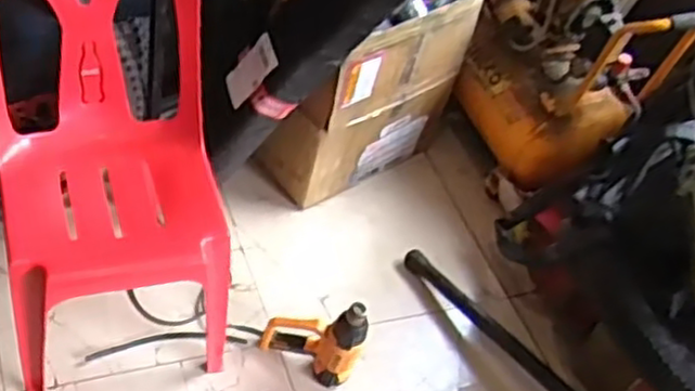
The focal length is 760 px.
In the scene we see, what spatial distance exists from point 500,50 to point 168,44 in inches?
36.23

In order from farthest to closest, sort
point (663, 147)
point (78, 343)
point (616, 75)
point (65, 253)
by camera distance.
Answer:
point (616, 75) → point (663, 147) → point (78, 343) → point (65, 253)

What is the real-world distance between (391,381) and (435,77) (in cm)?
75.7

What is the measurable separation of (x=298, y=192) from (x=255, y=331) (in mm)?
406

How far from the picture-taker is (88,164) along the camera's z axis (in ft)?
4.522

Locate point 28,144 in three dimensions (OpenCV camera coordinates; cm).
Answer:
(-57.9, -9.6, 131.9)

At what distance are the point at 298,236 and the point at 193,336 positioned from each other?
47.8 cm

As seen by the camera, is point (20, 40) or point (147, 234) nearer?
point (147, 234)

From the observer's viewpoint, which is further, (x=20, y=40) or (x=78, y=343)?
(x=20, y=40)

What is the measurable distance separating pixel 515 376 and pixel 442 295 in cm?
25.2

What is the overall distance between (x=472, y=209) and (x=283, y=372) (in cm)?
75.4

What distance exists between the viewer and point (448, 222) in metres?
2.098

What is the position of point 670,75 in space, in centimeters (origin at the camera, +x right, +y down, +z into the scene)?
(66.6, -24.6, 180.4)

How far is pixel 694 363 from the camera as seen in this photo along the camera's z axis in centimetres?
154.4

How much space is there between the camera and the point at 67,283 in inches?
46.43

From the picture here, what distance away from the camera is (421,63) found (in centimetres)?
188.6

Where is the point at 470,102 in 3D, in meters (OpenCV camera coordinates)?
(0.312, -0.243, 2.165)

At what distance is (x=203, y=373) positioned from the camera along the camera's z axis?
1.588 metres

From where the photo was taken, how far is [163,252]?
1.271 metres

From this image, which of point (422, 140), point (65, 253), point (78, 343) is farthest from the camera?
point (422, 140)

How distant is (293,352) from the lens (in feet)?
5.402

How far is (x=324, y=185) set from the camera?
1.940 m
